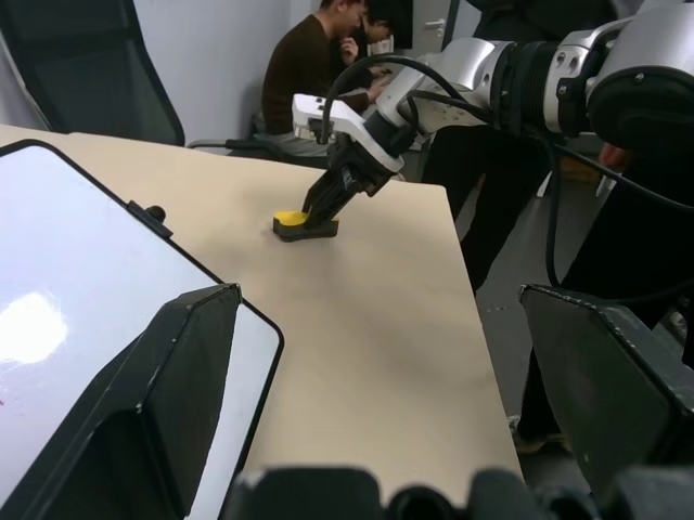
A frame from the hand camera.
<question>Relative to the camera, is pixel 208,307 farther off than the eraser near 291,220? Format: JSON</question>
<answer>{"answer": false}</answer>
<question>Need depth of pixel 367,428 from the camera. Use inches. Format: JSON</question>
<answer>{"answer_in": 10.4}</answer>
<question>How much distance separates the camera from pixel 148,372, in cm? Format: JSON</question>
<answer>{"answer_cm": 6.3}</answer>
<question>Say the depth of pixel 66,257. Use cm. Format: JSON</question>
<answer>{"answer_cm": 22.4}</answer>
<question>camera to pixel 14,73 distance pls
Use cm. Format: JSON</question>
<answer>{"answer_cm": 78.4}</answer>
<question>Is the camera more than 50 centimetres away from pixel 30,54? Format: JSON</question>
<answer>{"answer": true}</answer>
